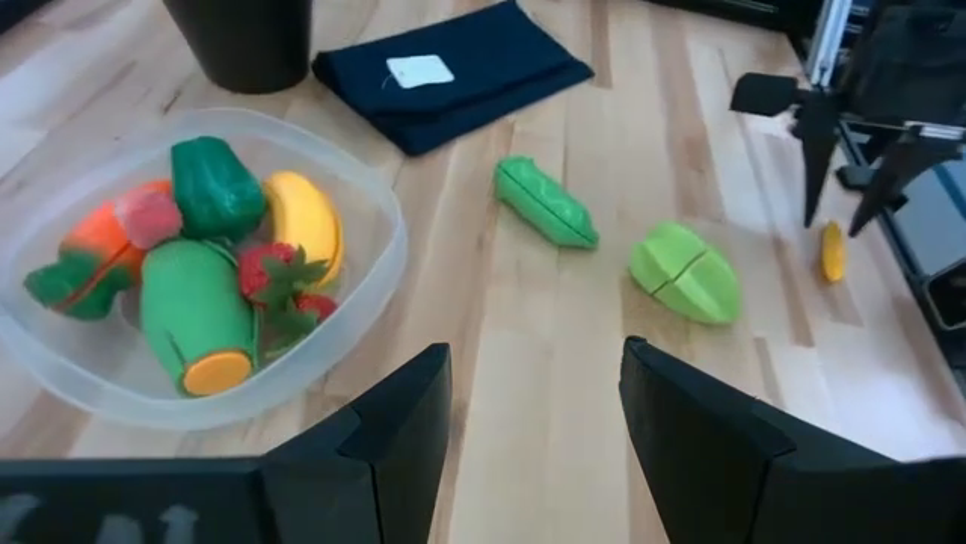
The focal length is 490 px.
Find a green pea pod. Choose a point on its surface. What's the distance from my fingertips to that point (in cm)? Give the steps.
Where the fingertips would meet: at (533, 362), depth ≈ 11.0 cm
Green pea pod: at (532, 191), depth ≈ 33.2 cm
Ahead = object depth - fingertip depth = 33.2 - 11.0 = 22.2 cm
Right of the fingertips ≈ 2.0 cm
Down from the fingertips ≈ -7.7 cm
Straight-line distance = √(ahead² + right² + down²) = √(22.2² + 2.0² + (-7.7)²) = 23.6 cm
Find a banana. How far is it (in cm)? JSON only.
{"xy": [307, 224], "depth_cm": 26.9}
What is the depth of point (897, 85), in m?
0.303
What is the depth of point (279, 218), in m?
0.274
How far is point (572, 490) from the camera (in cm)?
24.5
